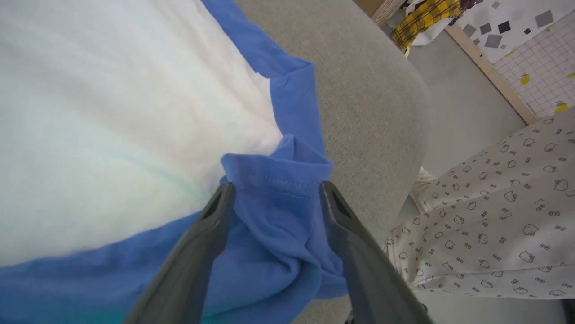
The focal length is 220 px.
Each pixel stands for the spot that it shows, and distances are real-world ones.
Straight-line distance, the spot at x=298, y=223 to the spot at x=43, y=243: 11.6 centimeters.
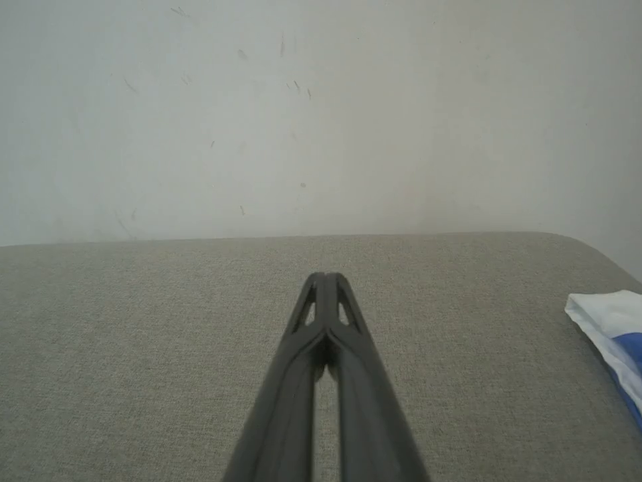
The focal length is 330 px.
Straight-line distance, the spot at x=147, y=440 to the spot at x=192, y=386: 4.7 centimeters.
